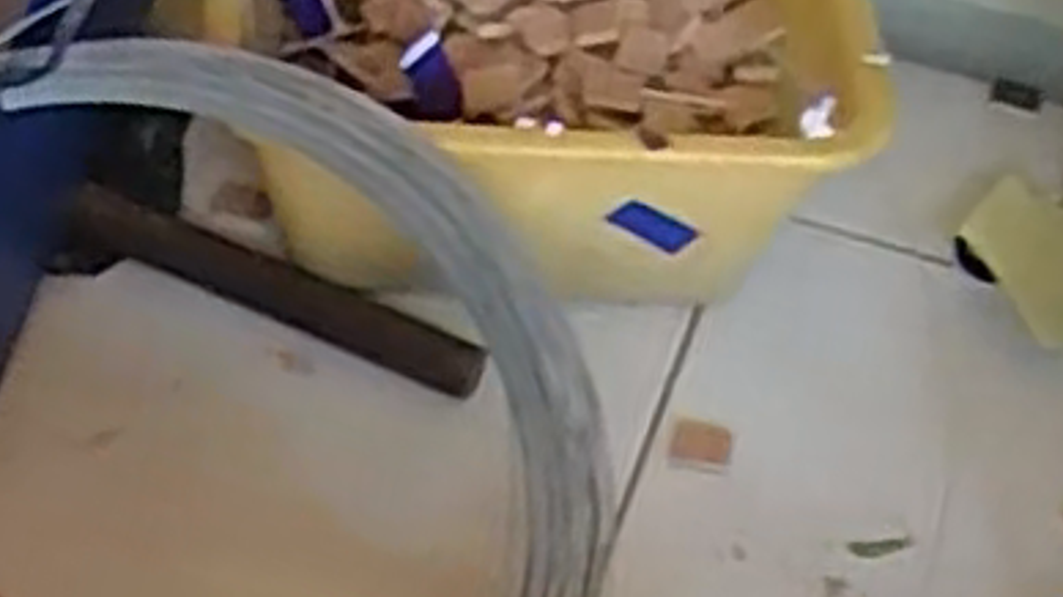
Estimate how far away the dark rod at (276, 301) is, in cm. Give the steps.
Opposite edges: (69, 220), (483, 366)
Real size ≈ 19.1 cm
Size in the image = √((483 − 69)² + (366 − 220)²) = 439 px
Focal length ≈ 1650 px
Distance from the camera = focal length × real size ÷ size in the image = 1650 × 19.1 ÷ 439 = 71.8 cm
